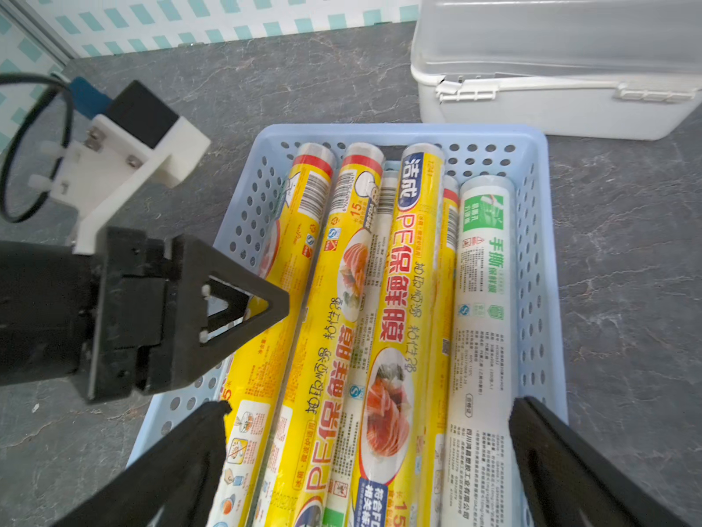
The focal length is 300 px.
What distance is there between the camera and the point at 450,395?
8.48 inches

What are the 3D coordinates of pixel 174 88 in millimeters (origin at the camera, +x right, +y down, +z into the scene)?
(-297, -277, 508)

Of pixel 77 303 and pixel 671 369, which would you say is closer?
pixel 77 303

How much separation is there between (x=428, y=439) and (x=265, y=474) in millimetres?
114

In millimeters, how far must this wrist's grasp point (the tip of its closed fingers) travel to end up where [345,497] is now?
140

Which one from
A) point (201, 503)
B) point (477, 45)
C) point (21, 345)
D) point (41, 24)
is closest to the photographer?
point (201, 503)

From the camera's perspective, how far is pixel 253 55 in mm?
495

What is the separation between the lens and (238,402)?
20.6 centimetres

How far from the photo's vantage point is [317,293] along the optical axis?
0.220m

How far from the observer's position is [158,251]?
0.470 feet

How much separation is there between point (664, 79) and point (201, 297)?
0.377 meters

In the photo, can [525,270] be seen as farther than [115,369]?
Yes

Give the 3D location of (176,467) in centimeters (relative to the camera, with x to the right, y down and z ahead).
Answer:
(-4.4, 4.8, 7.8)

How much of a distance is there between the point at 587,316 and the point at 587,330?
0.011 metres

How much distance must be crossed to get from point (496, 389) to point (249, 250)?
234mm

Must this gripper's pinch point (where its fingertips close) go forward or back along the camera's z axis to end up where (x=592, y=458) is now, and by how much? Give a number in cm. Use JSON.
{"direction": "back", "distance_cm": 3.1}

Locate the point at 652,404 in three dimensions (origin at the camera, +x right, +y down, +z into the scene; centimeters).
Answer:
(22.4, 9.8, 21.0)

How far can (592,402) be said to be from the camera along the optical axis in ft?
0.718

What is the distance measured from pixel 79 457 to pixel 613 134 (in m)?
0.603

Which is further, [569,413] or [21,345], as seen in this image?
[569,413]

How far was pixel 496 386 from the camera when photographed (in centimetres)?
19.6

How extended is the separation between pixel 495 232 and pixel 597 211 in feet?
0.415

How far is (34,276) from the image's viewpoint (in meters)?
0.126

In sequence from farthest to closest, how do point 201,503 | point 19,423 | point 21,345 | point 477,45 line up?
point 19,423
point 477,45
point 21,345
point 201,503

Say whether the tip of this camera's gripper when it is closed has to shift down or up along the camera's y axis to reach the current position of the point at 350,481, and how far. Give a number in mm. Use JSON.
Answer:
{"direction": "down", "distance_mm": 87}

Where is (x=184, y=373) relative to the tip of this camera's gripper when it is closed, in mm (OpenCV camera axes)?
(-83, 0, 47)

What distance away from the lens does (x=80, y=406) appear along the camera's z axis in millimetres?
318
